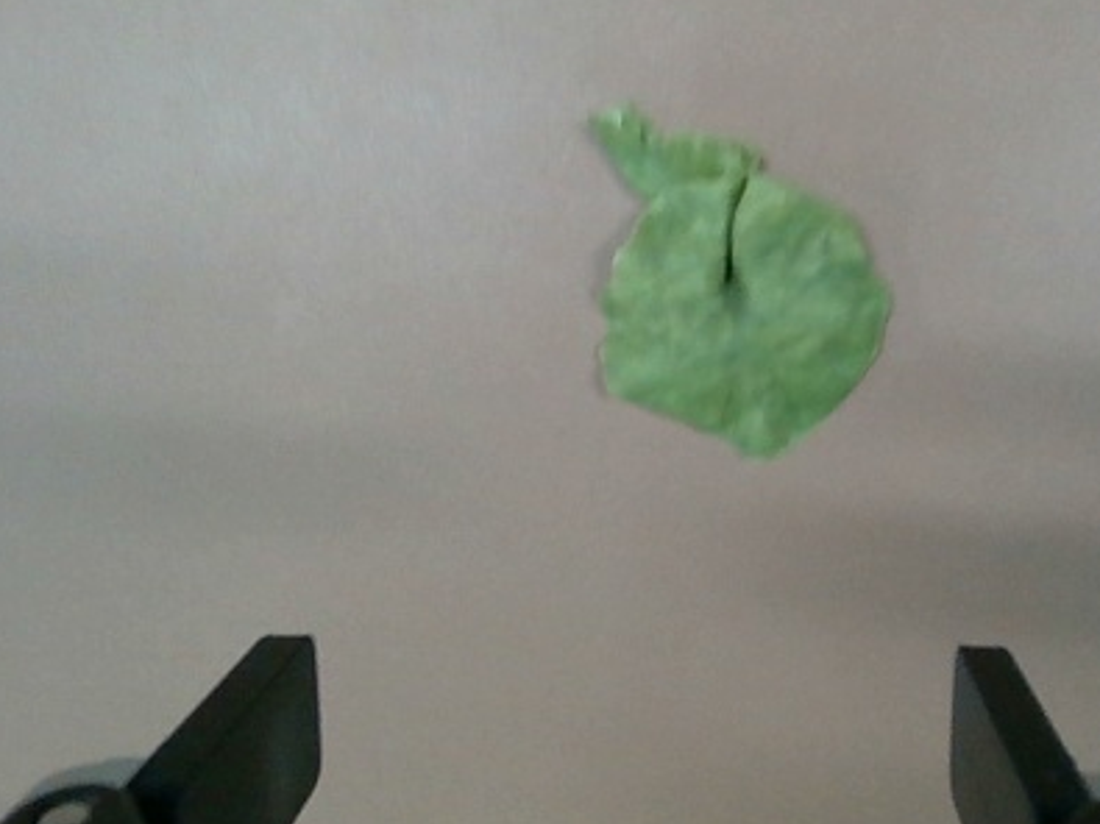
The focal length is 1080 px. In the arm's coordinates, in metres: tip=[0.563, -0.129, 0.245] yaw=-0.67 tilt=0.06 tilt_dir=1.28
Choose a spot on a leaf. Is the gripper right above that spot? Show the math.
Leaf: pixel (731, 293)
Where the gripper would land: (695, 430)
Offset right in the image ≈ 0.015 m
Offset up in the image ≈ 0.053 m
Image right, in the arm's axes = (cos(yaw), sin(yaw)) = (cos(-0.67), sin(-0.67)) = (0.784, -0.621)
Image up, in the arm's axes = (-sin(yaw), cos(yaw)) = (0.621, 0.784)
Move = offset right × image right + offset up × image up = 0.015 × (0.784, -0.621) + 0.053 × (0.621, 0.784) = (0.045, 0.032) m
Goal = tip + move = (0.563, -0.129) + (0.045, 0.032) = (0.608, -0.097) m
Length of the move = √(0.045² + 0.032²) = 0.055 m
Lined up (within 0.02 m)? 0.055 ≥ 0.02, so no
